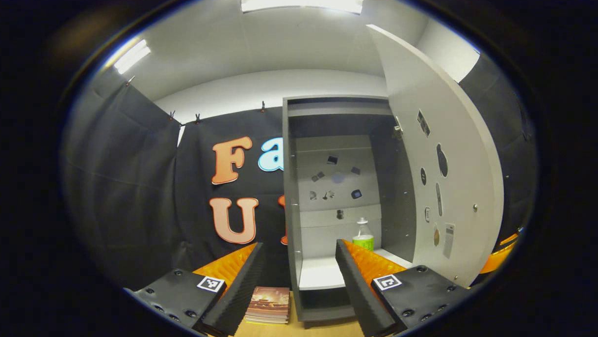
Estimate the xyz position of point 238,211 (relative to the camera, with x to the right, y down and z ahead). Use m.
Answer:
(-0.347, 0.276, 0.816)

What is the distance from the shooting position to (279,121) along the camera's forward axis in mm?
1011

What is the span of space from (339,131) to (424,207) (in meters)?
0.50

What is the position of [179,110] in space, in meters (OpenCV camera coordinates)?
(-1.657, -0.931, 1.568)

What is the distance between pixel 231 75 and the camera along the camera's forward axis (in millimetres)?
1695

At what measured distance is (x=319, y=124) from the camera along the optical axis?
23.04 inches

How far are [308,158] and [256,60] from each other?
176.6 cm

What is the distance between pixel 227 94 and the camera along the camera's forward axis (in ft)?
5.14

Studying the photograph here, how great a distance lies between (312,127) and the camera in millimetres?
621

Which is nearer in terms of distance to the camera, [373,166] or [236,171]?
[373,166]

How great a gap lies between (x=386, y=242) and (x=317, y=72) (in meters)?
2.08

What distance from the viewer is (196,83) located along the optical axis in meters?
1.65

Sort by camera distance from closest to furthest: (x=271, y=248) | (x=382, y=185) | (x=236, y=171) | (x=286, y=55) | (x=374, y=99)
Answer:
(x=374, y=99), (x=382, y=185), (x=271, y=248), (x=236, y=171), (x=286, y=55)

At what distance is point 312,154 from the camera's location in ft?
2.43

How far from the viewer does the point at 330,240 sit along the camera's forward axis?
59.6 cm

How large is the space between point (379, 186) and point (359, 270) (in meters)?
0.64

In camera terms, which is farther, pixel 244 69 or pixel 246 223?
pixel 244 69

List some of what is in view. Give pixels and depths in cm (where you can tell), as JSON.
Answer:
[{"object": "wooden table", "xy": [299, 334]}, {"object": "grey cabinet", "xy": [292, 199], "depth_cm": 40.3}]
